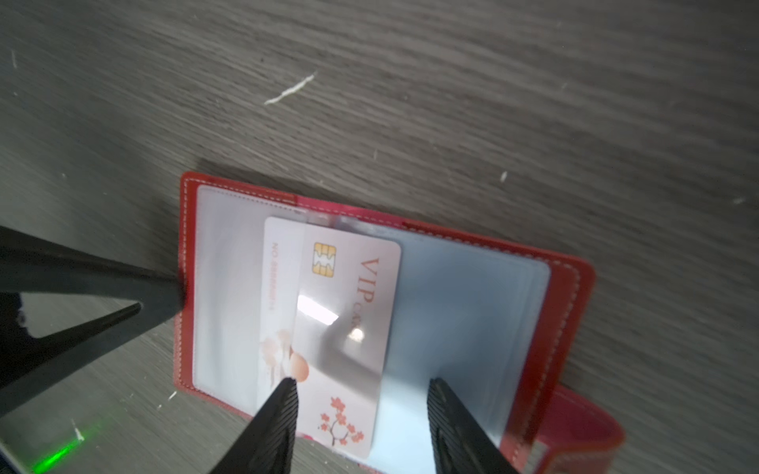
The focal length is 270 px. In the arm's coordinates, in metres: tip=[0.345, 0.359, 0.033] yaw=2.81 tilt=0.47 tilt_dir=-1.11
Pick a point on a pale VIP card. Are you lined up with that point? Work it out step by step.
Pale VIP card: at (349, 311)
Where the gripper would land: (376, 381)
Offset right in the image ~ -0.010 m
Offset up in the image ~ 0.024 m
Image right, in the arm's axes = (cos(yaw), sin(yaw)) = (cos(2.81), sin(2.81)) = (-0.946, 0.326)
Image up, in the arm's axes = (-sin(yaw), cos(yaw)) = (-0.326, -0.946)
Move = offset right * image right + offset up * image up = -0.010 * (-0.946, 0.326) + 0.024 * (-0.326, -0.946) = (0.002, -0.026) m
New position = tip + move = (0.345, 0.359) + (0.002, -0.026) = (0.347, 0.333) m
Length of the move = sqrt(0.002**2 + (-0.026)**2) = 0.026 m
Lined up (within 0.02 m)? 0.026 >= 0.02, so no
